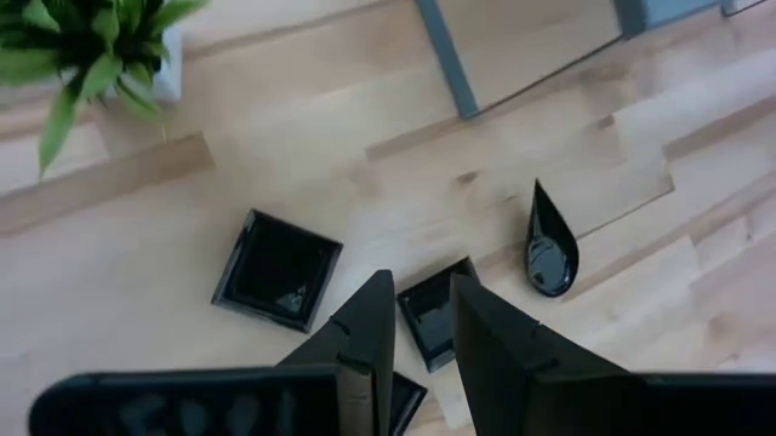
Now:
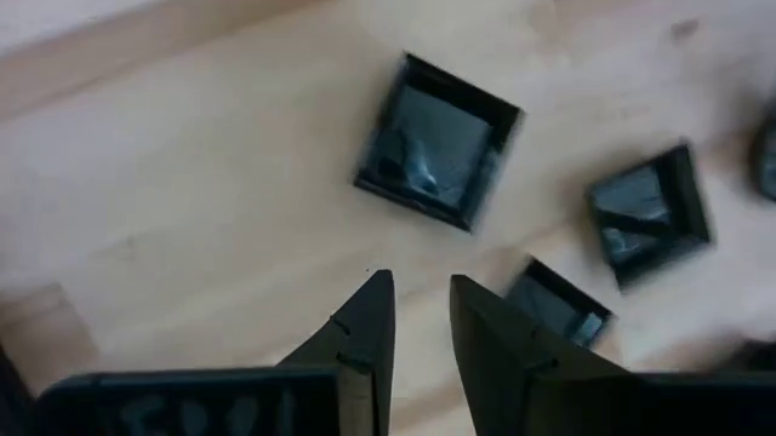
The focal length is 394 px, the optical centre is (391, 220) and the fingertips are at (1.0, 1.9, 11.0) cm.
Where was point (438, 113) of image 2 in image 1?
[280, 247]
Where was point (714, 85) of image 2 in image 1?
[493, 214]
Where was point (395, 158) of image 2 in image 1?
[248, 281]
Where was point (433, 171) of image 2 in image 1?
[279, 289]
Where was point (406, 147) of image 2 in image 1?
[256, 273]
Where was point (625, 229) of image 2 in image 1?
[431, 323]
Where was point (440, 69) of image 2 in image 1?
[277, 218]
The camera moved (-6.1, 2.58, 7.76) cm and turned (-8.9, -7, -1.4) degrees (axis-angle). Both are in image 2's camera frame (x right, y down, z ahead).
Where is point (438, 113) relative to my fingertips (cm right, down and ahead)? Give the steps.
Same point in image 1: (280, 247)
Lens distortion: small
Without the rotation = (280, 247) rotated by (8.9, 7, 1.4) degrees = (331, 184)
Parallax in x = 331 - 438 = -107 px
Pixels from centre = 331 - 391 = -60 px
Depth = (focal length × move right - pixels from centre × move ahead) / parallax = (394 × (-6.1) - (-60) × 7.76) / (-107) = (-2403.4 - (-465.6)) / (-107) = -1937.8 / (-107) = 18.1 cm
Right of the camera = (x - centre x) × depth / focal length = (438 - 391) × 18.1 / 394 = 2.2 cm
Down from the camera = (y - centre y) × depth / focal length = (113 - 220) × 18.1 / 394 = -4.9 cm
Offset = (right, down, depth) - fingertips = (2.2, -4.9, 18.1) - (1.0, 1.9, 11.0) = (1.2, -6.8, 7.1) cm
Between the fingers? no
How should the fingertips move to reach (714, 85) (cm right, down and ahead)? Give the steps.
Same point in image 1: (493, 214)
Lens distortion: small
Without the rotation = (493, 214) rotated by (8.9, 7, 1.4) degrees = (549, 154)
Parallax in x = 549 - 714 = -165 px
Pixels from centre = 549 - 391 = 158 px
Depth = (focal length × move right - pixels from centre × move ahead) / parallax = (394 × (-6.1) - 158 × 7.76) / (-165) = (-2403.4 - 1226.08) / (-165) = -3629.48 / (-165) = 22.0 cm
Right of the camera ≈ 18.3 cm
Down from the camera ≈ -7.7 cm
Offset = (right, down, depth) - fingertips = (18.3, -7.7, 22.0) - (1.0, 1.9, 11.0) = (17.3, -9.6, 11.0) cm
Between the fingers? no
